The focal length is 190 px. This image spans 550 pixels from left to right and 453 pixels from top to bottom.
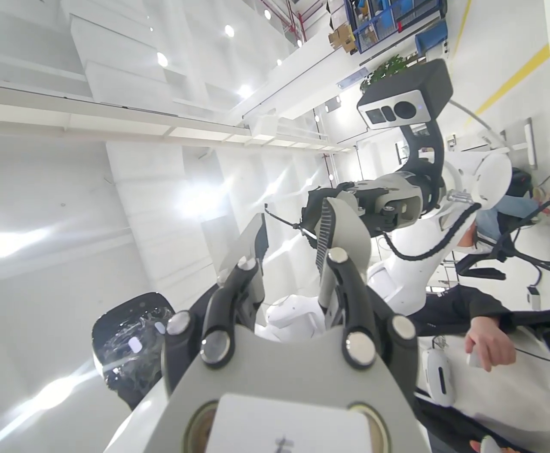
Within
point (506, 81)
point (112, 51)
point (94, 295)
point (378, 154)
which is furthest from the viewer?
point (378, 154)

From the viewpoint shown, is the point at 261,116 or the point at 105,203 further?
the point at 261,116

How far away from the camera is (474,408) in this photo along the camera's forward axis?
584 millimetres

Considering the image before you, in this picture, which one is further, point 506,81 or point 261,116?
point 261,116

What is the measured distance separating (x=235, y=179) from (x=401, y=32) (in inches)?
192.63

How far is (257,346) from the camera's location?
0.060m

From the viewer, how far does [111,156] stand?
150.15 inches

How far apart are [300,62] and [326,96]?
1.039 meters

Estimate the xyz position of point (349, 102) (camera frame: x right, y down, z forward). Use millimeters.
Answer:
(1917, -3645, 6364)

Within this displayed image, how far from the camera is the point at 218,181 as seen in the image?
5301 mm

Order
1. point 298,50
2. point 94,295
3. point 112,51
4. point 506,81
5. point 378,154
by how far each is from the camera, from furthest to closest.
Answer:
point 378,154, point 298,50, point 94,295, point 112,51, point 506,81

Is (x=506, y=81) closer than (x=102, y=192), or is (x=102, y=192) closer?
(x=506, y=81)

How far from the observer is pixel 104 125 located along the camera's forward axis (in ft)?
11.187

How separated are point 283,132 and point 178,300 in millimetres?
5542

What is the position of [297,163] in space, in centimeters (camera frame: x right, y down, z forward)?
(20.2, -178.6, 704.8)

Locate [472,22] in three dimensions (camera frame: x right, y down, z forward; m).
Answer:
(2.429, -2.548, 2.549)

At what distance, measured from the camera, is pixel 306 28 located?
18.863 feet

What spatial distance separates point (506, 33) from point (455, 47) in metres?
1.834

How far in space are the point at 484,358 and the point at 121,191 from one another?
5.317m

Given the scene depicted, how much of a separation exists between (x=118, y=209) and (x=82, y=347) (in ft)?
7.923

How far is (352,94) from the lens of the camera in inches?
240.92

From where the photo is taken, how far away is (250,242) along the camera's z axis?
0.099 m

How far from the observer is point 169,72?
4.046m
